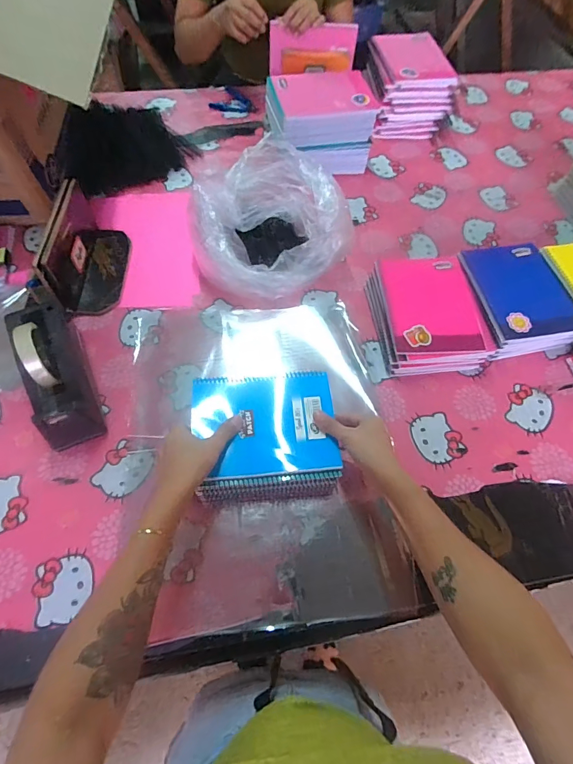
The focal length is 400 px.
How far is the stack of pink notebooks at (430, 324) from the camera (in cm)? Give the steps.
Opposite edges: (371, 316), (484, 317)
Physical size ≈ 19.3 cm
Apparent size = sqrt((484 - 371)^2 + (317 - 316)^2) = 113 px
Depth = focal length * physical size / apparent size = 400 * 19.3 / 113 = 68.3 cm
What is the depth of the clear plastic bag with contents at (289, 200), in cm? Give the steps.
Opposite edges: (201, 273), (336, 182)
Physical size ≈ 29.2 cm
Apparent size = sqrt((336 - 201)^2 + (273 - 182)^2) = 163 px
Depth = focal length * physical size / apparent size = 400 * 29.2 / 163 = 71.7 cm
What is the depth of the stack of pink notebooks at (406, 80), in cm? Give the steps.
Opposite edges: (413, 33), (413, 140)
Physical size ≈ 25.7 cm
Apparent size = 140 - 33 = 107 px
Depth = focal length * physical size / apparent size = 400 * 25.7 / 107 = 96.1 cm
